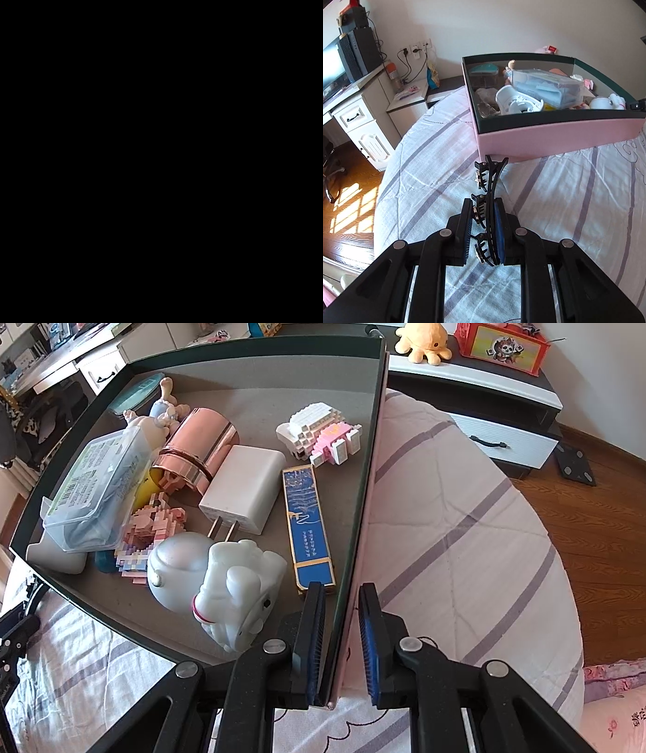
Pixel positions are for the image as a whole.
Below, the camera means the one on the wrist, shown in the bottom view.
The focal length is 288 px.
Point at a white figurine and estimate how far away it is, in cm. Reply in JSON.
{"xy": [223, 579], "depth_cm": 10.6}
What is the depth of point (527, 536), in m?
0.16
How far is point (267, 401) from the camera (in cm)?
23.1
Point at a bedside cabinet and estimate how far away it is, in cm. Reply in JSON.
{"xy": [478, 388], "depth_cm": 77.4}
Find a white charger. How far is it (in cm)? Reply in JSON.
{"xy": [245, 489], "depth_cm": 15.9}
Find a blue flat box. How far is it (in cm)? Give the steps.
Pixel: (308, 522)
Opposite edges: (288, 532), (324, 524)
Size in pixels = √((324 − 288)² + (532 − 524)²) = 37 px
Actual size ≈ 2.0 cm
Depth = focal length × actual size ÷ size in pixels = 288 × 2.0 ÷ 37 = 15.6 cm
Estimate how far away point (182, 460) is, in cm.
15.2
